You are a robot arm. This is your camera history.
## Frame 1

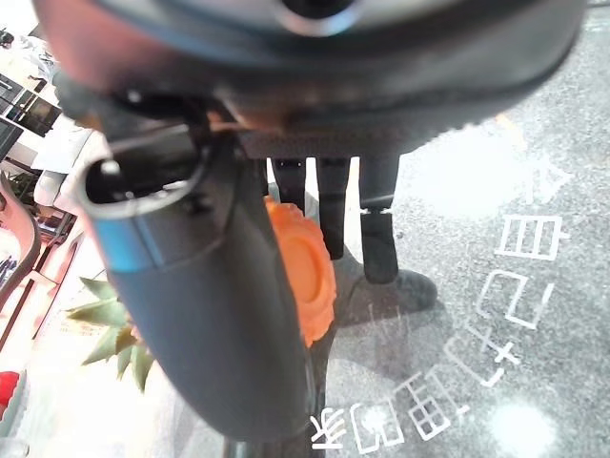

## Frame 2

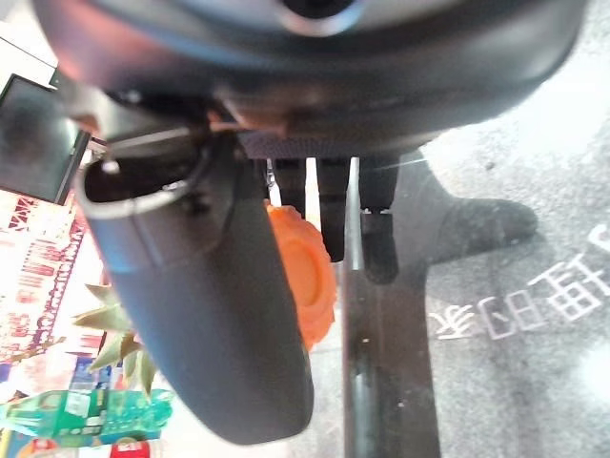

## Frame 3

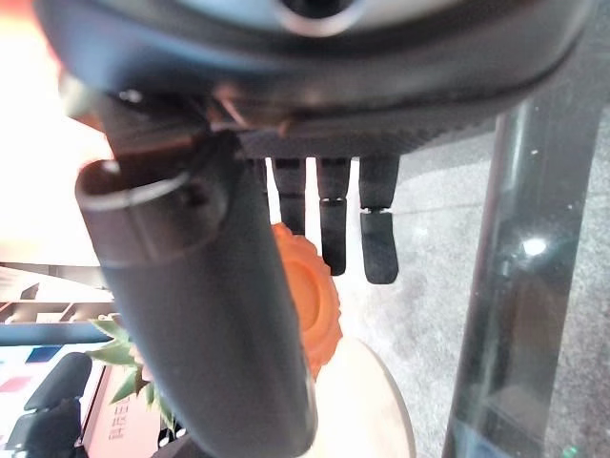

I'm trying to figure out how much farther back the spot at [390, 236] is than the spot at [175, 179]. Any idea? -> 90 millimetres
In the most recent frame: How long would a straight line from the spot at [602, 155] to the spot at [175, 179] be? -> 203 millimetres
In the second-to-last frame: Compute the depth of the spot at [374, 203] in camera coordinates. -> 124 millimetres
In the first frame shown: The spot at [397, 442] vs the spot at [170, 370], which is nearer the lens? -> the spot at [170, 370]
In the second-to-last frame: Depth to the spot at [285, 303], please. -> 67 millimetres
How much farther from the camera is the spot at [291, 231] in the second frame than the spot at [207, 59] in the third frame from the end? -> 81 millimetres
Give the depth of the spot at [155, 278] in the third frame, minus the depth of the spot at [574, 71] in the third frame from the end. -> -82 millimetres
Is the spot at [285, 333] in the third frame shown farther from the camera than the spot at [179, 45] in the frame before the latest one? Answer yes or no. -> yes
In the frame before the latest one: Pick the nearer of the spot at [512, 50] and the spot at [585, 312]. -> the spot at [512, 50]
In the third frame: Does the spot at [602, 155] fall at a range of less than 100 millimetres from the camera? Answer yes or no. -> no
